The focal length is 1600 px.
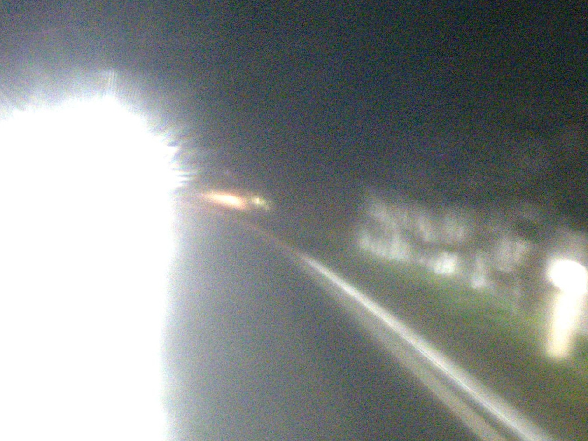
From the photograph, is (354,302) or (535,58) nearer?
(535,58)

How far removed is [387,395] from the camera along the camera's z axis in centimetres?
1125

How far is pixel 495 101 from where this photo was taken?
1941 cm

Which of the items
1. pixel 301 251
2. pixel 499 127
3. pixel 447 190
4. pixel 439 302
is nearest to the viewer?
pixel 439 302

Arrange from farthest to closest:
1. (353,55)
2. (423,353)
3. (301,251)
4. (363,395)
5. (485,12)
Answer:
1. (353,55)
2. (485,12)
3. (301,251)
4. (423,353)
5. (363,395)

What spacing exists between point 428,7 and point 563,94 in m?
41.9

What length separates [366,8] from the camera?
62.5 meters

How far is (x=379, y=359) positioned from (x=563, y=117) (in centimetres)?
335

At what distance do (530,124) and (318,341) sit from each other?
3534 mm

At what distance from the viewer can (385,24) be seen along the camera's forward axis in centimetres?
6241

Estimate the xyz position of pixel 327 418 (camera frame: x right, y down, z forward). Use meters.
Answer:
(0.22, 1.27, 10.38)

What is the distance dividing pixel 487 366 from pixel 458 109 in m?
10.7

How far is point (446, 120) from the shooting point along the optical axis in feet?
76.4

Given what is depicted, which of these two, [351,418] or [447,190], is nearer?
[351,418]

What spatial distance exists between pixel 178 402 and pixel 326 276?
14.3 metres

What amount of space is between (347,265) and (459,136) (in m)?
4.55

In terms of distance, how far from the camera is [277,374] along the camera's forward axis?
1226cm

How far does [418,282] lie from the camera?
20.3 meters

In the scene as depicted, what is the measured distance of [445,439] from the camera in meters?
9.27

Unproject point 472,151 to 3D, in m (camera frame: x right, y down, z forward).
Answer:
(2.28, -0.88, 20.47)

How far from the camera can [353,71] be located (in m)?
70.5

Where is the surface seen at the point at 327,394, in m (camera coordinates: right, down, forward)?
(0.24, 1.25, 11.54)
